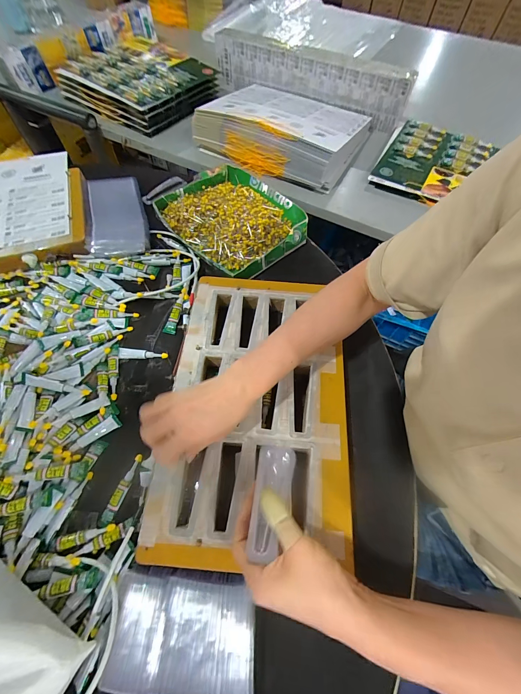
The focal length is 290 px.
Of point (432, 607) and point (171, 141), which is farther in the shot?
point (171, 141)

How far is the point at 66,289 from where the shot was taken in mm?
481

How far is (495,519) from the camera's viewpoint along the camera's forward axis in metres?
0.206

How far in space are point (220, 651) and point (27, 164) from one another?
0.850 m

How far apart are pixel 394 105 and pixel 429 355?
0.789 m

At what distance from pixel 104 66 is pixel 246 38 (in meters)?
0.359

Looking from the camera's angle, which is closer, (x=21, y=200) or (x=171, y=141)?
(x=21, y=200)

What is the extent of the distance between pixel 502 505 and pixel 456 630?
114 millimetres

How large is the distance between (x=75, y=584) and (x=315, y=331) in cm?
36.7

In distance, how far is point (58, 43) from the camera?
730mm

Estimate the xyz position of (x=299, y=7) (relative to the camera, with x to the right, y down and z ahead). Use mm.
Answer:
(172, -1485, 1273)

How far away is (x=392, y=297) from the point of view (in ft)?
1.045

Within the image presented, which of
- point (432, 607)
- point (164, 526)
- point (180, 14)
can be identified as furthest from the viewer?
point (180, 14)

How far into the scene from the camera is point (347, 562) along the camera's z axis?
300mm

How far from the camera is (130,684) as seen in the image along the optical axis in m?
0.270

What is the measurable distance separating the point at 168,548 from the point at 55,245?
19.40 inches

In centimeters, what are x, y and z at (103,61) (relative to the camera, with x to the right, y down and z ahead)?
(-39.3, -71.2, 72.6)

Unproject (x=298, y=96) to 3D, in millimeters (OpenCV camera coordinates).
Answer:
(104, -676, 785)

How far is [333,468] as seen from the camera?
1.121ft

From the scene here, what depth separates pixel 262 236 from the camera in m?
0.554

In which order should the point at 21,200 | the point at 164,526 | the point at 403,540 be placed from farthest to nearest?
the point at 21,200, the point at 403,540, the point at 164,526

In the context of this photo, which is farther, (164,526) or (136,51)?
(136,51)

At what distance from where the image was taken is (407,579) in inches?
12.69
